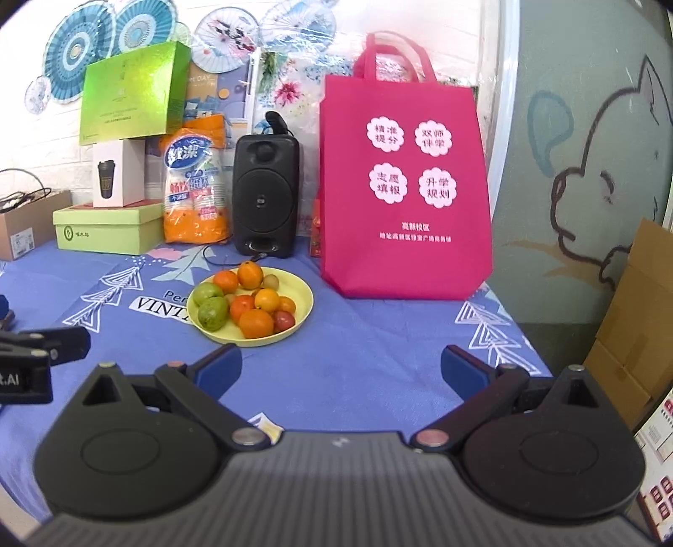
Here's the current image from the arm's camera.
In the actual world, pixel 286,46 is how far from pixel 407,304?
A) 576 mm
B) 2186 mm
C) 296 mm
D) 1122 mm
A)
How much is the distance from pixel 363,159 to the pink tote bag near 403,180?
A) 41 mm
B) 78 mm
B)
how far apart pixel 386,311 and pixel 297,296
A) 300 mm
B) 138 mm
B)
Estimate the distance between the camera and pixel 386,311.
A) 469 mm
B) 931 mm
A)
What is the Euclidean distance between pixel 344,249 and pixel 154,37?
A) 358 mm
B) 688 mm
C) 1319 mm
D) 2529 mm
B)
So how far away from us is the pink tote bag near 403,180 in this picture?
A) 238 mm
B) 515 mm
B)
Say the depth of pixel 154,37.
A) 489 mm
B) 291 mm
A)
